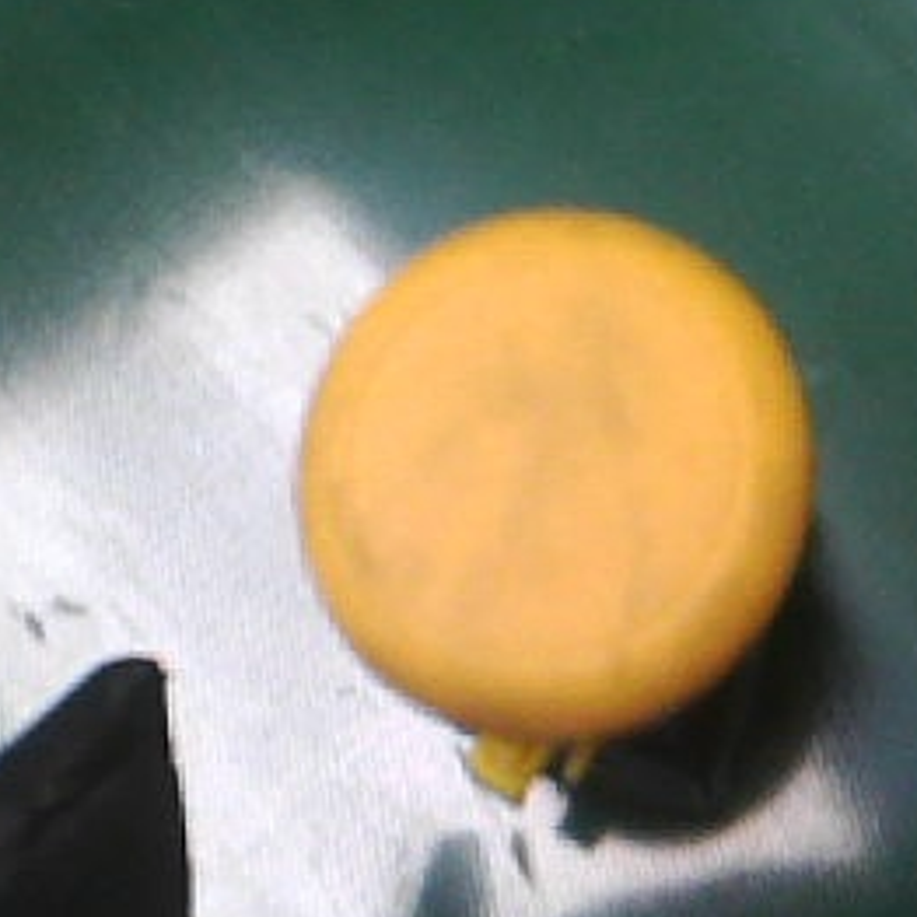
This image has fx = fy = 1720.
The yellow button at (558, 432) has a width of thirty-six millimetres.
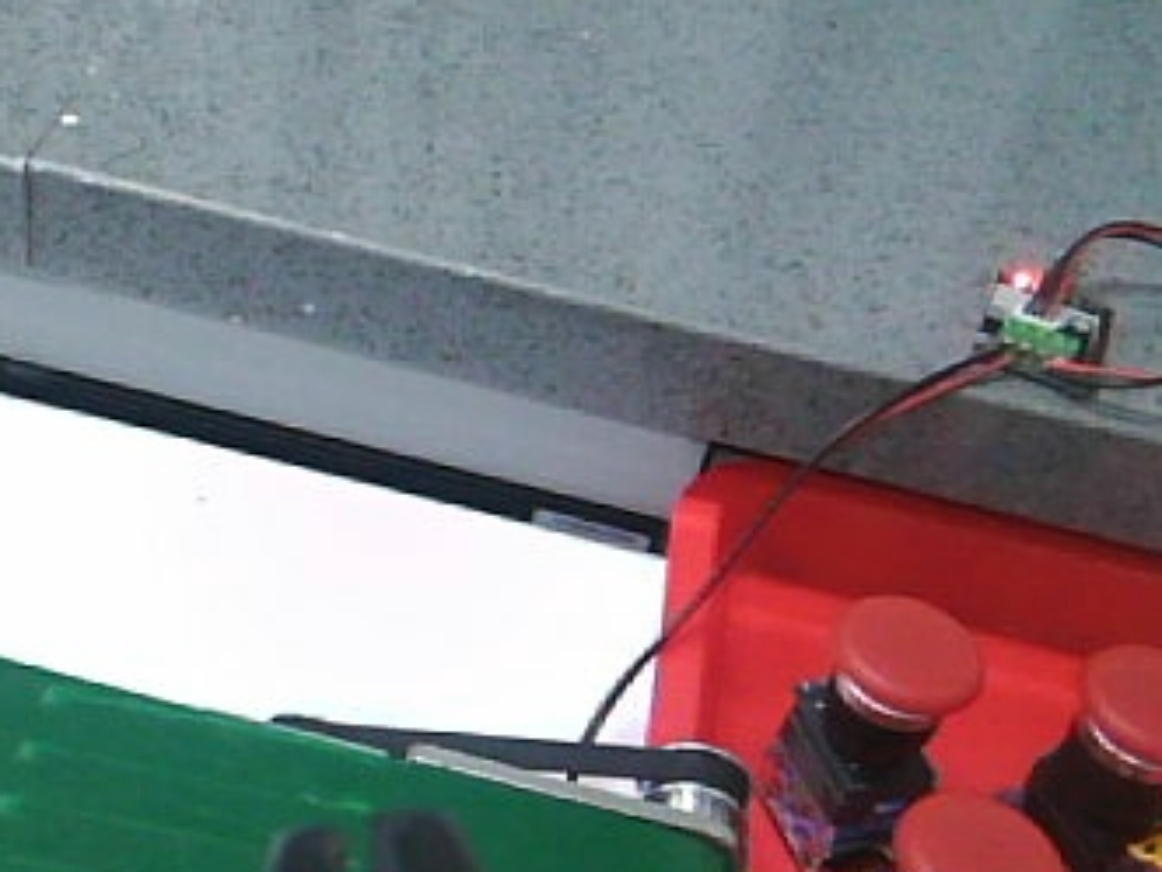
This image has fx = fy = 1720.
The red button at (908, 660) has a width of thirty-four millimetres.
